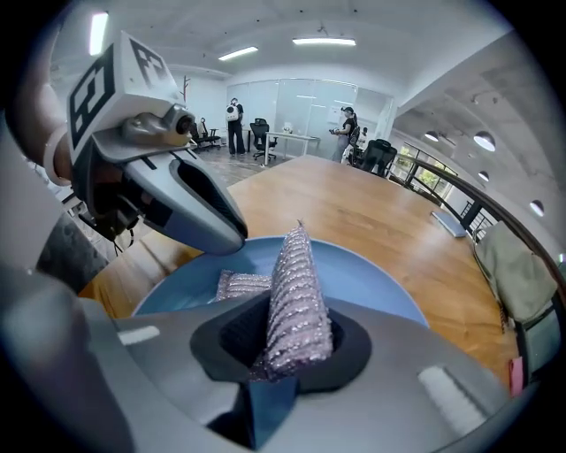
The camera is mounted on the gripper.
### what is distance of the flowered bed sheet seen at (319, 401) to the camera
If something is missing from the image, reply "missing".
missing

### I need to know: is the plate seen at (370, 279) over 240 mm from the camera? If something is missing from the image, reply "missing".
No.

